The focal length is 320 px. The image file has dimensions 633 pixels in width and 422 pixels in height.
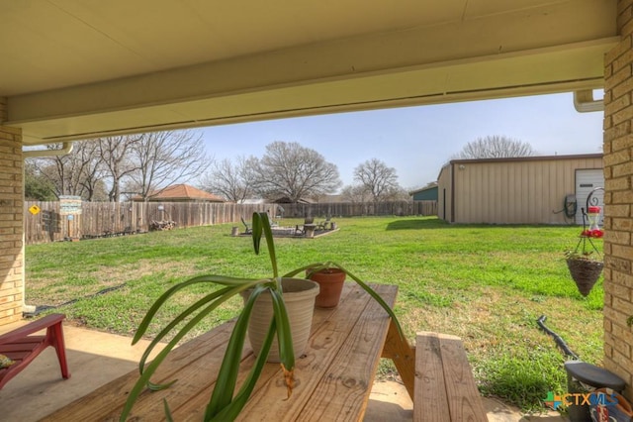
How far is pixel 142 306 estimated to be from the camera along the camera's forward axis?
376 cm

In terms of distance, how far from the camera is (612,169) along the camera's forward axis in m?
1.73

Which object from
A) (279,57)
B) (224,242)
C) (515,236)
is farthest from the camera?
(224,242)

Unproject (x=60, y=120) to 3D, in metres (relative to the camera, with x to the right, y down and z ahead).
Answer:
(-2.45, -0.87, 3.04)

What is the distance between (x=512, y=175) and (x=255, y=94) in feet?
35.0

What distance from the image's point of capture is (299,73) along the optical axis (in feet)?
7.22

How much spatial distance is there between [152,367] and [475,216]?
12.0m

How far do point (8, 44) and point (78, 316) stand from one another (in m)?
2.72

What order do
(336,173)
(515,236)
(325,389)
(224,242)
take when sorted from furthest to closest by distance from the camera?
1. (336,173)
2. (224,242)
3. (515,236)
4. (325,389)

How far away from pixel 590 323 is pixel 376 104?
288 centimetres

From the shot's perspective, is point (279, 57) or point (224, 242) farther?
point (224, 242)

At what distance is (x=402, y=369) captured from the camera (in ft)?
6.07

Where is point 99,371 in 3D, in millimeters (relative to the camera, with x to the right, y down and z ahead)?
(-1643, 1216, 2404)

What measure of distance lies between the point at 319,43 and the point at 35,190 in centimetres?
1883

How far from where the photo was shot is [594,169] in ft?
31.2

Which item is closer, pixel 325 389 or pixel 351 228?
pixel 325 389

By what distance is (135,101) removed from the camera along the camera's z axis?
2.64 m

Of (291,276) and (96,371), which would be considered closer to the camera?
(291,276)

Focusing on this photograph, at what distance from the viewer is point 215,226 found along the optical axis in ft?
51.1

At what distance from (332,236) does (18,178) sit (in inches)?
313

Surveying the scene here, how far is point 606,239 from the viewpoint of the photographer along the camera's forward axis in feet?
5.88

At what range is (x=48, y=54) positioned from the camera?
2.28 m

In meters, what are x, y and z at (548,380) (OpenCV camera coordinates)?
(1.56, 1.14, 2.13)
